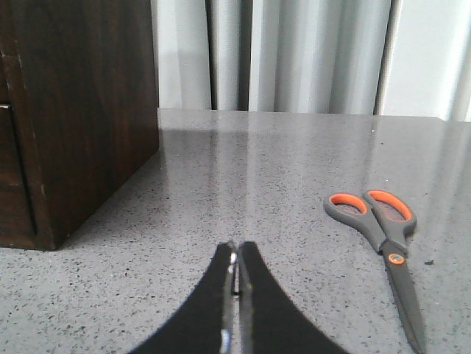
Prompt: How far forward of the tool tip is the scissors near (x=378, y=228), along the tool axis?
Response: 6.6 in or so.

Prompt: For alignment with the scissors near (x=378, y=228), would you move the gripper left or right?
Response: Hmm, right.

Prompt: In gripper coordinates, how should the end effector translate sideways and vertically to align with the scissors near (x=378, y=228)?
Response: Shift 4.7 in to the right and 3.3 in down.

